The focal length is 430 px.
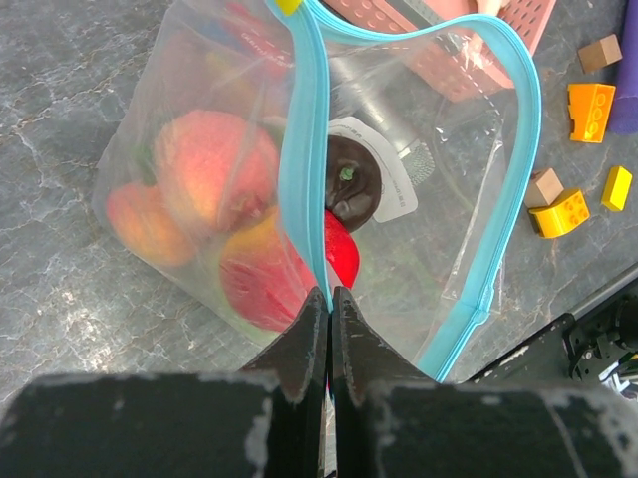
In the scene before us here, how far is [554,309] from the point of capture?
0.483m

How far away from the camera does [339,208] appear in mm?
257

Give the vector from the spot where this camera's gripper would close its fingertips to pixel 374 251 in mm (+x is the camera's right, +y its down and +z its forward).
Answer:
(46, -8, 243)

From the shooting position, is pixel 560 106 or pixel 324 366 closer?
pixel 324 366

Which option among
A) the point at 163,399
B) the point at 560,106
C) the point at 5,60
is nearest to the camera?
the point at 163,399

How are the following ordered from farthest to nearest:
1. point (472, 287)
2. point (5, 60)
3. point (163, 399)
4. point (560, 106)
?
point (560, 106), point (5, 60), point (472, 287), point (163, 399)

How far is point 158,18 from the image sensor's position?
339mm

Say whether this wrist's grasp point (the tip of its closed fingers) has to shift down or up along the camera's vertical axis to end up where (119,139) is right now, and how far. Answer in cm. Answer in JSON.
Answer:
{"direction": "up", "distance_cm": 9.2}

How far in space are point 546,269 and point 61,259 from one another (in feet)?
1.555

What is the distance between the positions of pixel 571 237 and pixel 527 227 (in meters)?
0.072

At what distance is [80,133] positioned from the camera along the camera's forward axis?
31.9 centimetres

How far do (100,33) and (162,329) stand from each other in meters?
0.226

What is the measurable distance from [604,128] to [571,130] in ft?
0.115

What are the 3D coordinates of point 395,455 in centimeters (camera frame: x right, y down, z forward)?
(0.6, 1.6, 3.1)

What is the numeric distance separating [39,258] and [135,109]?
12.6 centimetres

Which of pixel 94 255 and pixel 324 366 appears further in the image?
pixel 94 255

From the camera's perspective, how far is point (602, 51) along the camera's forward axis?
485 mm

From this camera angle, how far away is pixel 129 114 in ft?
1.073

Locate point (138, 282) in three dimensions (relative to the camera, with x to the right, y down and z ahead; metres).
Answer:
(-0.136, 0.033, 0.330)

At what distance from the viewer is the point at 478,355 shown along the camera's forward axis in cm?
44.3

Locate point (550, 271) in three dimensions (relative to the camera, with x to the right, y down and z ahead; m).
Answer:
(0.266, 0.037, 0.481)

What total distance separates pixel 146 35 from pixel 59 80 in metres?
0.071

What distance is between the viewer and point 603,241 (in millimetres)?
515

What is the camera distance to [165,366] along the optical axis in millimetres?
336

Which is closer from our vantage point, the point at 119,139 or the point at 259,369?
the point at 259,369

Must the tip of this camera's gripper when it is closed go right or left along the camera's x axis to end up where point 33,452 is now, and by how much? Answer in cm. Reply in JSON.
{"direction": "left", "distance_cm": 2.5}

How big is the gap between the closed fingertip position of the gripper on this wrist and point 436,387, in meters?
0.115
